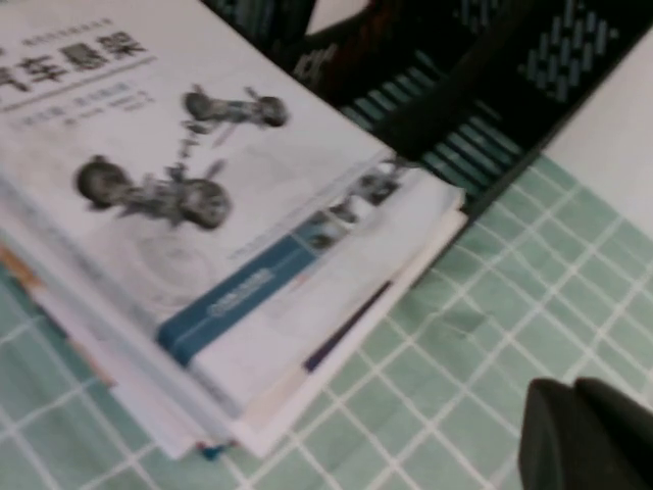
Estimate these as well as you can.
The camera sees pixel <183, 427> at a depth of 30.8 cm.
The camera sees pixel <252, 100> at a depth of 40.9 cm.
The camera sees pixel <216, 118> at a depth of 39.0 cm.
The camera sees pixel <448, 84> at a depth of 49.0 cm.
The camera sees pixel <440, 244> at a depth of 37.3 cm.
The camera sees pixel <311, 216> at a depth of 36.5 cm.
